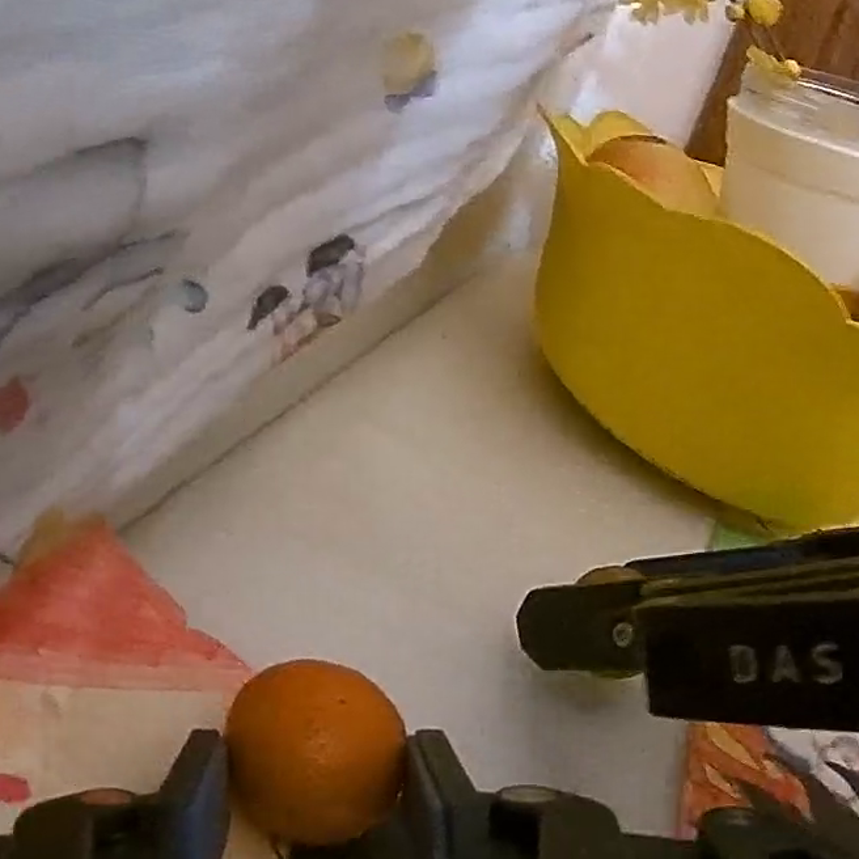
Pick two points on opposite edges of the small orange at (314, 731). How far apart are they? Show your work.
True span ≈ 3.1 cm
Edges: (306, 658), (328, 846)
Span in pixels = √((328 − 306)² + (846 − 658)²) = 189 px
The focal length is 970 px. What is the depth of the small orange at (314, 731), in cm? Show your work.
Depth = focal length × true span / span in pixels = 970 × 3.1 / 189 = 15.9 cm
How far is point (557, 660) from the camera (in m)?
0.219
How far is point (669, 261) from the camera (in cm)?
28.7
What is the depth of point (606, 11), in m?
0.279
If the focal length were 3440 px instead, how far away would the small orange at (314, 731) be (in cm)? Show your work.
Depth = focal length × true span / span in pixels = 3440 × 3.1 / 189 = 56.4 cm
